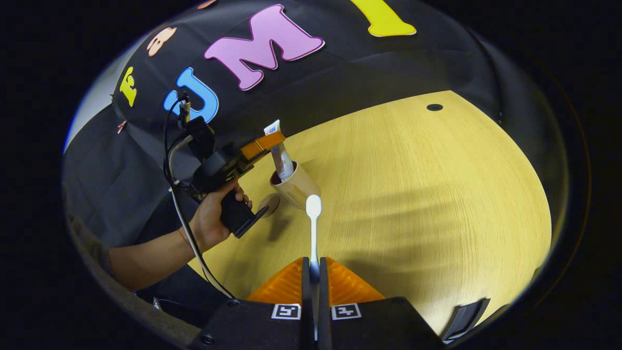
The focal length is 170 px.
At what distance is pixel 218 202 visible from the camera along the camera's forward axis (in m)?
0.23

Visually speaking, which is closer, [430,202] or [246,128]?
[430,202]

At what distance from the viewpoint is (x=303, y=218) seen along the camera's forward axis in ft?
1.22

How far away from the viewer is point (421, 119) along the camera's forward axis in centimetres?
38.3

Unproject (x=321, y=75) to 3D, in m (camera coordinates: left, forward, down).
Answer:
(-0.034, 0.491, -0.384)

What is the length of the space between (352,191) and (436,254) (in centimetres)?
22.2

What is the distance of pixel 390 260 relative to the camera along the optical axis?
201 millimetres

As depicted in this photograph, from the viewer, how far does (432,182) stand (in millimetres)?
251

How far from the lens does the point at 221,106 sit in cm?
63.0

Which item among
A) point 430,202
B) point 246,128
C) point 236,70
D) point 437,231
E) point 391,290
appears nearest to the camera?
point 391,290

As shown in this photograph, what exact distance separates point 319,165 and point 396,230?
307 millimetres

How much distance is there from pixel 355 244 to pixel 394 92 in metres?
0.57

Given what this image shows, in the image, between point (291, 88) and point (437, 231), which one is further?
point (291, 88)

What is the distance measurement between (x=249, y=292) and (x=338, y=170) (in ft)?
1.31

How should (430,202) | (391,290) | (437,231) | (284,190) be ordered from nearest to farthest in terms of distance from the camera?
(391,290)
(437,231)
(430,202)
(284,190)

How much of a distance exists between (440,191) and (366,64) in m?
0.48

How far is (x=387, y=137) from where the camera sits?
0.41m

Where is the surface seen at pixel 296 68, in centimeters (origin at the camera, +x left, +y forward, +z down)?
(4.7, 47.0, -41.1)

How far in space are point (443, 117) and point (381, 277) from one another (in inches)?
18.22

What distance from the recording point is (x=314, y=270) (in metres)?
0.12

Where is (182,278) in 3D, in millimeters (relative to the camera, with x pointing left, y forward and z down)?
(637, 500, 560)

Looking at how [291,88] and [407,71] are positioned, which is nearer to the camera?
[407,71]

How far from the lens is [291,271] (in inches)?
4.31
